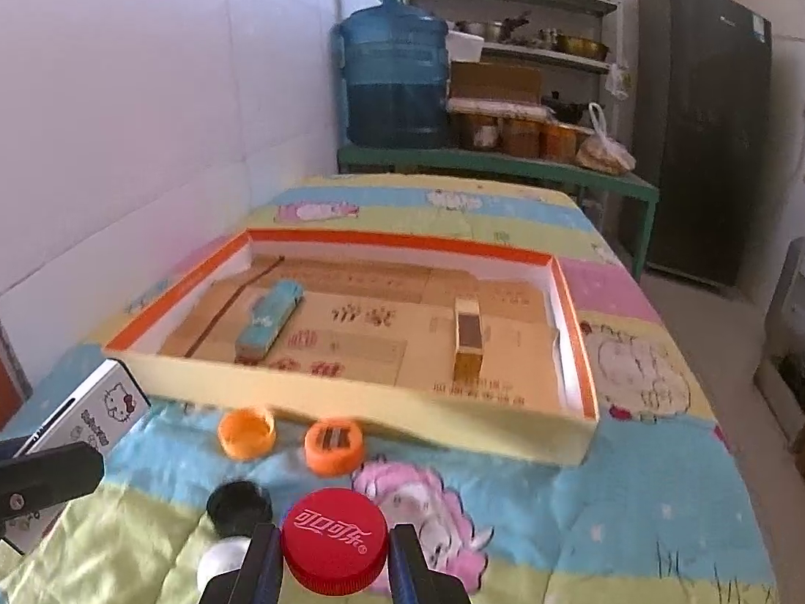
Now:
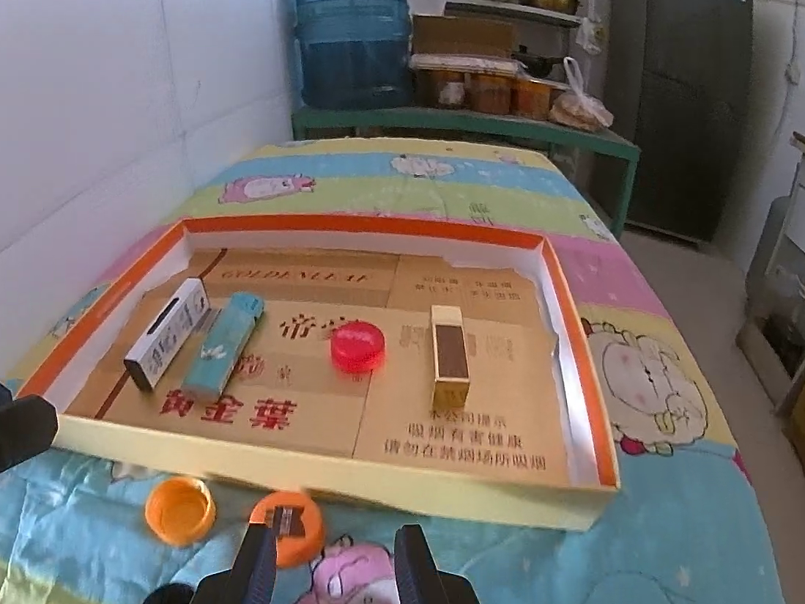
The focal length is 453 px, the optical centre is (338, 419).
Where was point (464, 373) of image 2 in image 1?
[479, 347]
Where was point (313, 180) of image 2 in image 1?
[357, 208]
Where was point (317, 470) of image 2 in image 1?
[360, 403]
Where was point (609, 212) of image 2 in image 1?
[632, 253]
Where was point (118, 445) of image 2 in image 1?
[194, 387]
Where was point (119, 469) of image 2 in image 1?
[192, 407]
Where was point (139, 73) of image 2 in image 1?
[209, 99]
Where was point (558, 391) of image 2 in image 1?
[557, 368]
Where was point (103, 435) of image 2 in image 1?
[185, 373]
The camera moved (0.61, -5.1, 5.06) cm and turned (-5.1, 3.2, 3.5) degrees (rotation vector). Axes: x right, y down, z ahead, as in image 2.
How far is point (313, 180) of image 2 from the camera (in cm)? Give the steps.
In image 1: (357, 208)
Lens distortion: too large to triangulate
Depth ≈ 49.7 cm
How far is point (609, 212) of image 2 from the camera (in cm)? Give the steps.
In image 1: (632, 253)
Lens distortion: too large to triangulate
Depth ≈ 171.3 cm
